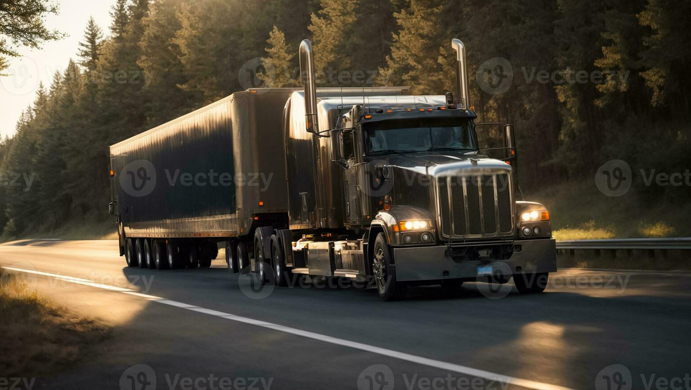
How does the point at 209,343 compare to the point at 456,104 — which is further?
the point at 456,104

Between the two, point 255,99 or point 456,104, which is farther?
point 255,99

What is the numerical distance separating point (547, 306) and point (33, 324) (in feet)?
23.0

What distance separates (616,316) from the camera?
12.3 metres

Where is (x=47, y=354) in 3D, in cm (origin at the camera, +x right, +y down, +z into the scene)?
(-304, 163, 991)

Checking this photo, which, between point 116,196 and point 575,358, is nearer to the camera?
point 575,358

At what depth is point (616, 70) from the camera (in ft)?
118

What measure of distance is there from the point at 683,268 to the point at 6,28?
23.2 meters

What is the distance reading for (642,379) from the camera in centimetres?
801

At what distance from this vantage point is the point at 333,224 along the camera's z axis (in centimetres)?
1808

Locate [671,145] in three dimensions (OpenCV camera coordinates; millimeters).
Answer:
(11358, -1737, 33852)

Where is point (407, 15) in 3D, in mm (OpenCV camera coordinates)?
(3272, -9498, 51531)

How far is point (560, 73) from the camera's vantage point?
4035 centimetres

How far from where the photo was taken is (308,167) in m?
19.3

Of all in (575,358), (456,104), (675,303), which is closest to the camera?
(575,358)

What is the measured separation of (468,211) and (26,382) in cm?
819

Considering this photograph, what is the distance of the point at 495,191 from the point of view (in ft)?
50.1

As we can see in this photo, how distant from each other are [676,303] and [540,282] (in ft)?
9.63

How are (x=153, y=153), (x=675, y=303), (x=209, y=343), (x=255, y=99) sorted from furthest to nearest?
(x=153, y=153)
(x=255, y=99)
(x=675, y=303)
(x=209, y=343)

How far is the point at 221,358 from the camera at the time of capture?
10.1 m

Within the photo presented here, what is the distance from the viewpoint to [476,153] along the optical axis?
1653cm

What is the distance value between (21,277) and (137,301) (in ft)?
26.5

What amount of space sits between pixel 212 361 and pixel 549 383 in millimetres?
3552
